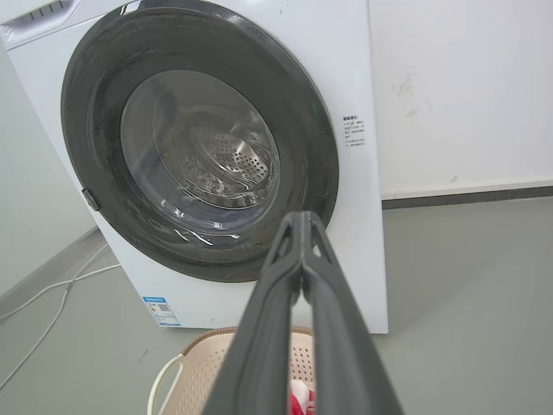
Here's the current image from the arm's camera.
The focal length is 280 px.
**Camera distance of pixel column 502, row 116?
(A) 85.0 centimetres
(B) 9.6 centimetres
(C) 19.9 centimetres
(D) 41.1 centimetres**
A

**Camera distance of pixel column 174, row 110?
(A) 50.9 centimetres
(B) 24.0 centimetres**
A

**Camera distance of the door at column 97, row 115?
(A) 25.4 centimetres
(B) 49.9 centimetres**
B

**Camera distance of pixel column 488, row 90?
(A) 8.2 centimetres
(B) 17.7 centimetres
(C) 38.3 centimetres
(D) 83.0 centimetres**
D

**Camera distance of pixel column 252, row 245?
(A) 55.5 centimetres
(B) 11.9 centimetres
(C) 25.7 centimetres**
A

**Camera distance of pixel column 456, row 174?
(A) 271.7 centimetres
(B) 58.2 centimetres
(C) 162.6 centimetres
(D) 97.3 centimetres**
D

